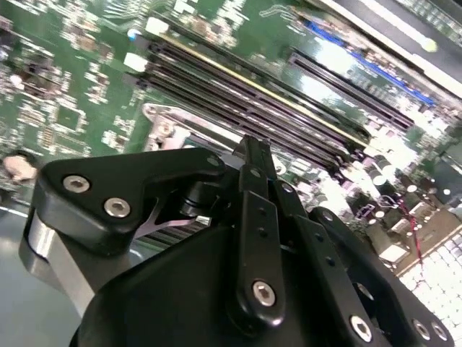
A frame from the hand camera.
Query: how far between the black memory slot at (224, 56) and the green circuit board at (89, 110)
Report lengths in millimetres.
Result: 91 millimeters
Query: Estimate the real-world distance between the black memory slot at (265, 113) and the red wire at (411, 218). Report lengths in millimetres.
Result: 122 millimeters
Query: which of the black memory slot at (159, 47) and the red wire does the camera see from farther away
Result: the red wire
